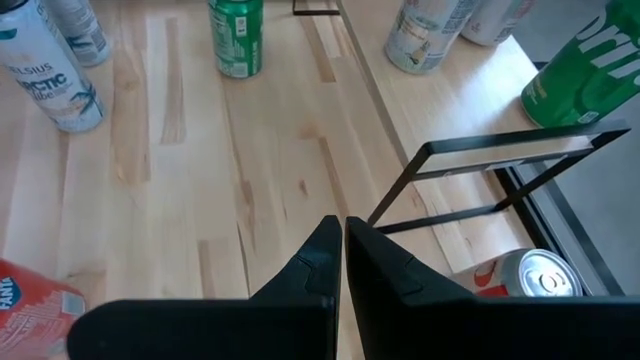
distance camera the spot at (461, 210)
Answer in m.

approximately 0.418 m

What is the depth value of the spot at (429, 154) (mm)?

approximately 228 mm

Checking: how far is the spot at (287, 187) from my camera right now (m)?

approximately 0.394 m

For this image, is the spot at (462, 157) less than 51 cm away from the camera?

yes

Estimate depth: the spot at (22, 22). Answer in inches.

approximately 10.4 in

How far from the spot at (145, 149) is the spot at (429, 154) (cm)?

approximately 32.7 cm

